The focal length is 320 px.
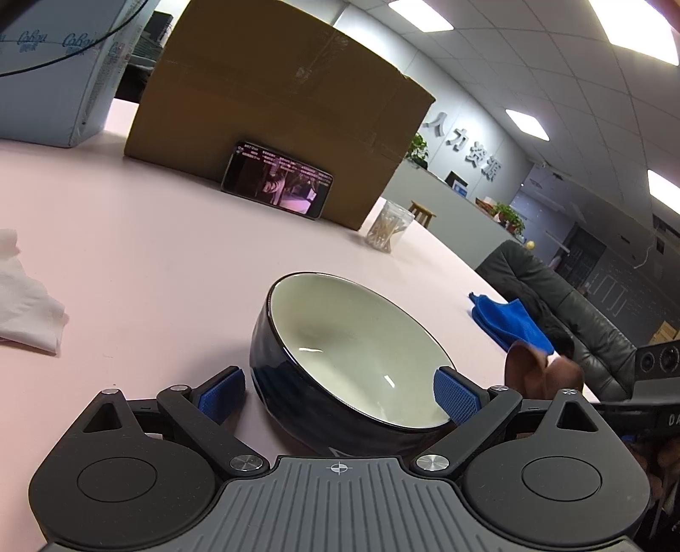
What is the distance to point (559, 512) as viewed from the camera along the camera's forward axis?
0.04 meters

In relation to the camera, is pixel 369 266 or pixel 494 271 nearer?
pixel 369 266

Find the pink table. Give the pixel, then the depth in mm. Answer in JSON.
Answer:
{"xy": [148, 263], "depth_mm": 199}

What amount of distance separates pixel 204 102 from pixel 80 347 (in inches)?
14.27

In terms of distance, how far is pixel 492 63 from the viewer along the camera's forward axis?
2667 millimetres

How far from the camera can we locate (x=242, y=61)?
0.32 meters

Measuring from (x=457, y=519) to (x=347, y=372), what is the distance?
138 mm

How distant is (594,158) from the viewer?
298.4cm

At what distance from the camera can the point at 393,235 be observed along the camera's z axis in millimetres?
535

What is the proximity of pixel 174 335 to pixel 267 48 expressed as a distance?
15.26 inches

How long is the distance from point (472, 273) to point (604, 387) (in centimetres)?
122.5

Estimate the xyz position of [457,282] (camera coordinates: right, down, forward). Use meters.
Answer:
(0.246, -0.026, 0.641)

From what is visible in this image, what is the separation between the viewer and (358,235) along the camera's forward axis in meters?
0.55

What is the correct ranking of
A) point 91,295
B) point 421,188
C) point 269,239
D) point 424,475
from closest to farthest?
point 424,475 < point 91,295 < point 269,239 < point 421,188

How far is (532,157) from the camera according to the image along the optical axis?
4876 mm

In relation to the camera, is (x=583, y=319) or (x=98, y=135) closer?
(x=98, y=135)

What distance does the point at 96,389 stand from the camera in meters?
0.11

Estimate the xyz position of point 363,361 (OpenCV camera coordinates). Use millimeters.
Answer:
(14, 41, 191)
